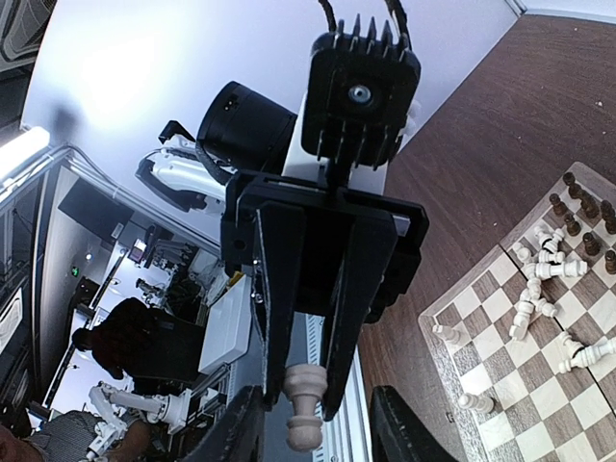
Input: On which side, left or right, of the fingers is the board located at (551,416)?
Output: right
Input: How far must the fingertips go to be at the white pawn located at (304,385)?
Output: 0.7 centimetres
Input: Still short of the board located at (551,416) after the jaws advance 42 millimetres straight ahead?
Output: yes
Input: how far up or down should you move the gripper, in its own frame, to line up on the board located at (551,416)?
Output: down 14.2 centimetres
